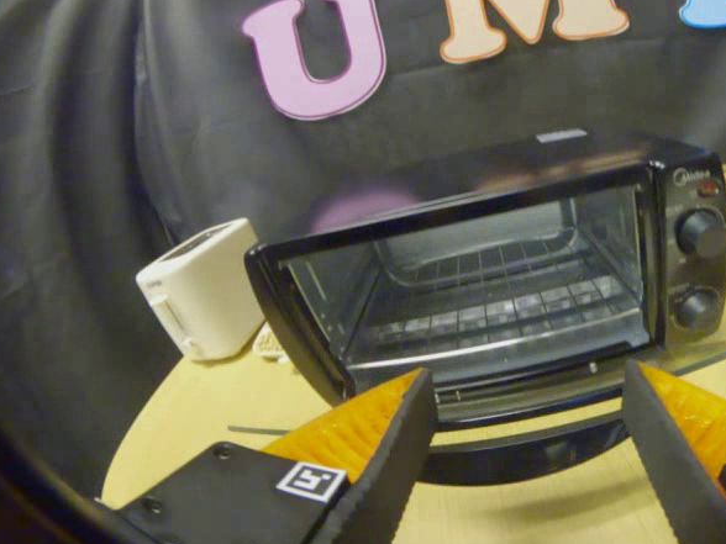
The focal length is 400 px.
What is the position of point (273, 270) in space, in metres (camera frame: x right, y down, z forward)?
(-0.064, 0.001, 0.280)

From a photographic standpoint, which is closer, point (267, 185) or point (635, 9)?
point (635, 9)

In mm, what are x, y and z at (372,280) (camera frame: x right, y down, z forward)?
(9, 10, 430)

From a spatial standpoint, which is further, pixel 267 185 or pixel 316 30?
pixel 267 185

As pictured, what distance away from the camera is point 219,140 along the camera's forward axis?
79.8 cm

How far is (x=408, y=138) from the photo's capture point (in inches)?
27.08

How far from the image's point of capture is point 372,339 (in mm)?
369

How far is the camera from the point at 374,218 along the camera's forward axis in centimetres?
25.4

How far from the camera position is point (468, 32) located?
548mm

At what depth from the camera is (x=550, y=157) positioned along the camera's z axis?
0.901 feet

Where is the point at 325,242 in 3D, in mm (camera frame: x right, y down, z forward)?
(-25, -21, 267)

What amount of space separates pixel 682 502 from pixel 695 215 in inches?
8.57

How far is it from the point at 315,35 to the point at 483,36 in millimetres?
318

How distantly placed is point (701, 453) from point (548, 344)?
0.242 metres

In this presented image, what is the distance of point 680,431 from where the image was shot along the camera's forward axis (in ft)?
0.253

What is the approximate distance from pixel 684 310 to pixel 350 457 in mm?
259

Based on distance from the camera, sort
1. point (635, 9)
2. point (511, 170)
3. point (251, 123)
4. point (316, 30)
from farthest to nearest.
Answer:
point (251, 123) > point (316, 30) > point (635, 9) > point (511, 170)

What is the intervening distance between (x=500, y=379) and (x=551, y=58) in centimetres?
59.8

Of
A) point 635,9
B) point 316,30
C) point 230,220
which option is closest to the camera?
point 635,9

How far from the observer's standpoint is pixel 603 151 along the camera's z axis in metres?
0.247

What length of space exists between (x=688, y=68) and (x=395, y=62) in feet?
1.813

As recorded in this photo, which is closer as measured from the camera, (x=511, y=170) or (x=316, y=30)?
(x=511, y=170)

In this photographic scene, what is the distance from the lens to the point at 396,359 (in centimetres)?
33.4
